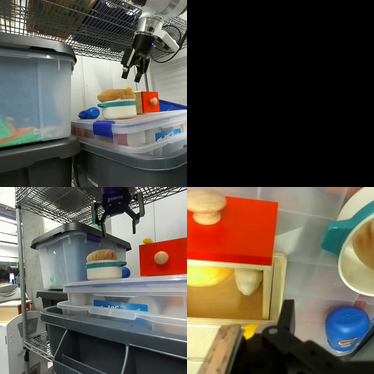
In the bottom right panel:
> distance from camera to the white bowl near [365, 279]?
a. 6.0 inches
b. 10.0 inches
b. 10.0 inches
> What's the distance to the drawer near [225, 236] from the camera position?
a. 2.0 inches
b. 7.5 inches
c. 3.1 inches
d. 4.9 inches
b. 7.5 inches
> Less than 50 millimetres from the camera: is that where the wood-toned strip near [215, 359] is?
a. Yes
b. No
b. No
